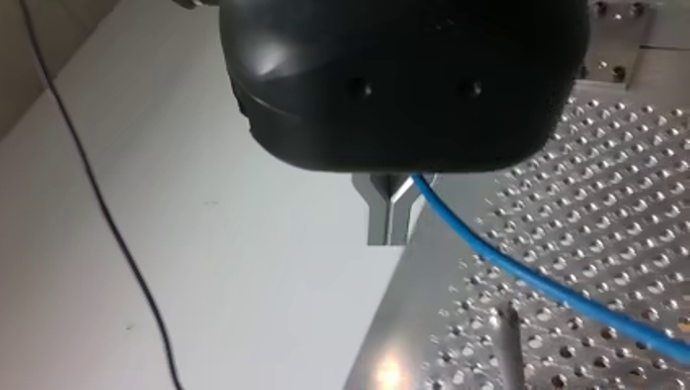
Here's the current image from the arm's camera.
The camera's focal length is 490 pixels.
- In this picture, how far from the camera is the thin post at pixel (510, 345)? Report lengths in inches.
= 8.0
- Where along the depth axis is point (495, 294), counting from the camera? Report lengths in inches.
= 13.9
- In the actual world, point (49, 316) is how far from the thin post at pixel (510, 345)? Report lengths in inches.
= 58.1
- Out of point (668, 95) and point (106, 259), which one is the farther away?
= point (106, 259)
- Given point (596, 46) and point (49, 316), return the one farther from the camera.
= point (49, 316)
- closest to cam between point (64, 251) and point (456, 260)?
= point (456, 260)
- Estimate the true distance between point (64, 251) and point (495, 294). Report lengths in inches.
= 58.7
